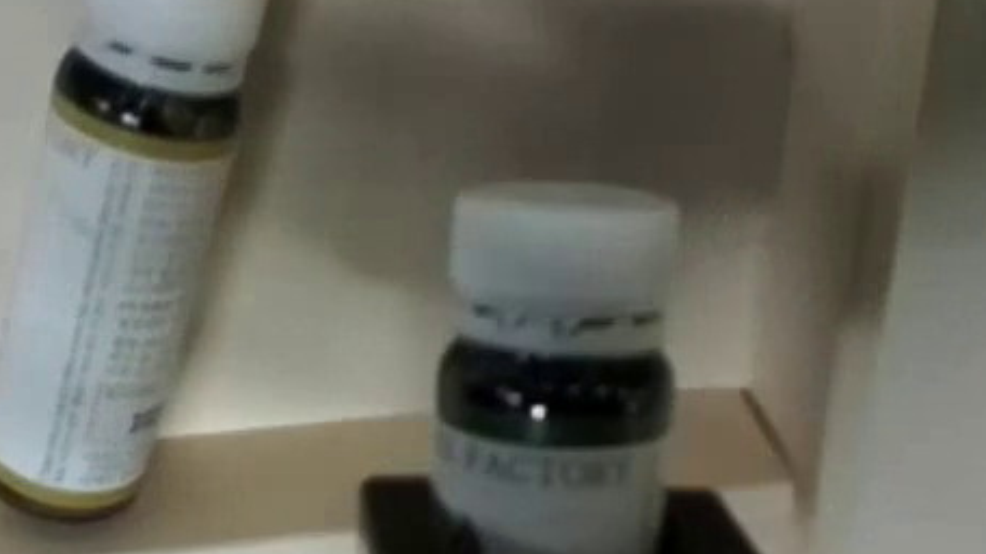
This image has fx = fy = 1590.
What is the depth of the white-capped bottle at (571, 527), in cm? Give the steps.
Actual span ≈ 2.1 cm
Opposite edges: (455, 516), (655, 535)
Span in pixels = √((655 - 455)² + (535 - 516)²) = 201 px
Depth = focal length × actual span / span in pixels = 1590 × 2.1 / 201 = 16.6 cm
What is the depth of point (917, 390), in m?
0.250
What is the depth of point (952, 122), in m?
0.225
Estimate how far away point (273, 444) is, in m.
0.237
